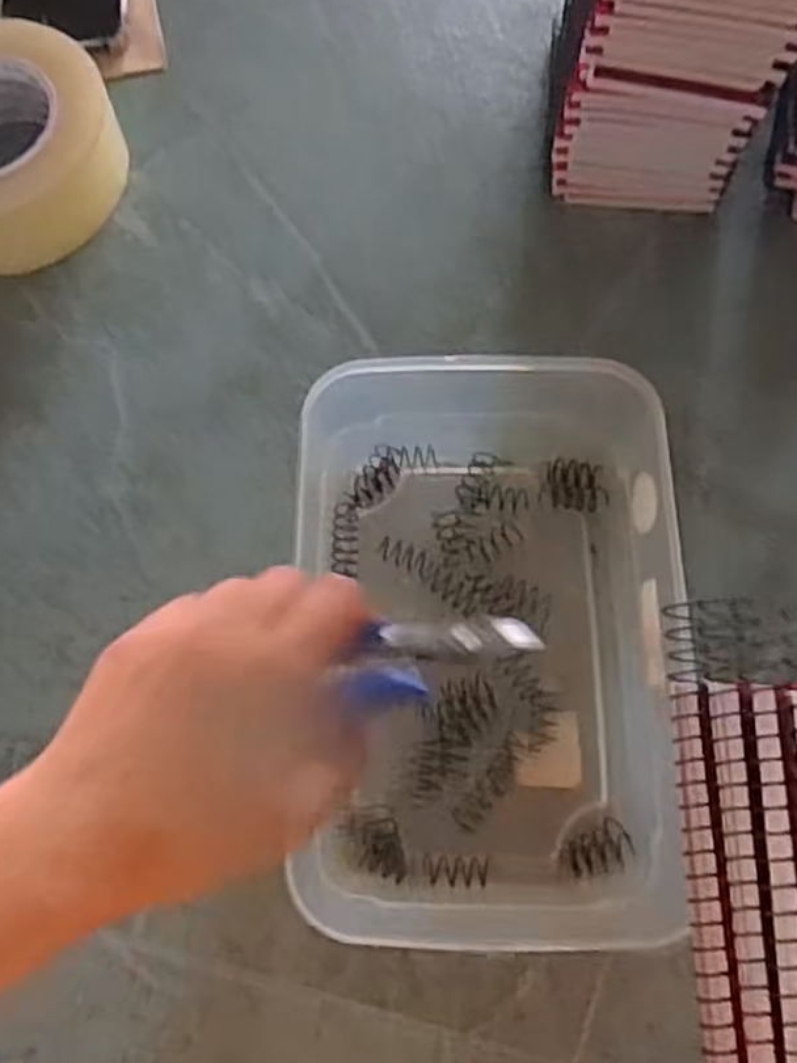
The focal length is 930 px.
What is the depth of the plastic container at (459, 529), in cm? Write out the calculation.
Edge pixels: (485, 356), (485, 954)
Actual span ≈ 25.2 cm
Span in pixels = 954 − 356 = 598 px
Depth = focal length × actual span / span in pixels = 930 × 25.2 / 598 = 39.2 cm
